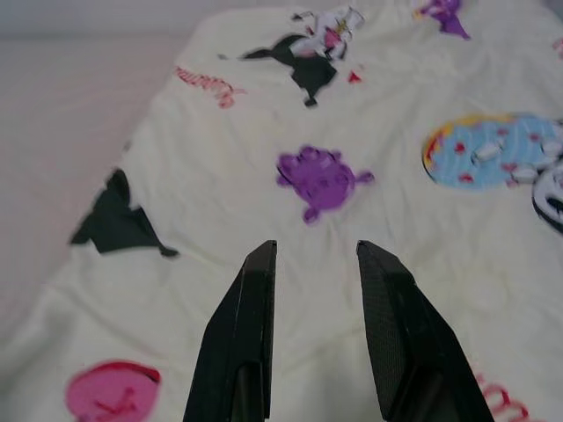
From the camera's point of view, is the spot at pixel <297, 186> or the spot at pixel <350, 373> farther away? the spot at pixel <297, 186>
Taking depth into account, what's the distance between the spot at pixel <477, 352> and the spot at pixel <297, 186>? No need to be exact. Don't use digits. twenty-three centimetres
What's the distance from my viewpoint to the spot at pixel <433, 221>? No need to be exact. Don't use digits. thirty-six centimetres
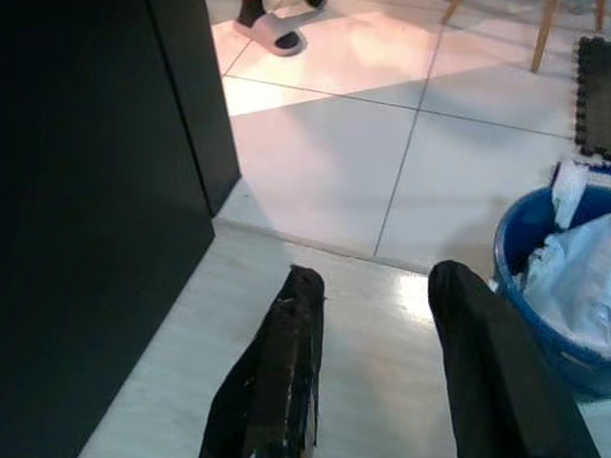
From the camera's point of view, is the spot at pixel <364, 306> or the spot at pixel <167, 441> farther away? the spot at pixel <364, 306>
Taking depth into account, what's the distance between the spot at pixel <364, 306> and the spot at pixel <380, 356>? No need to be exact. Don't use digits. ten centimetres
What's the distance from my viewpoint to the spot at pixel <391, 151>? No need to be exact. Don't use digits. one hundred fifteen centimetres
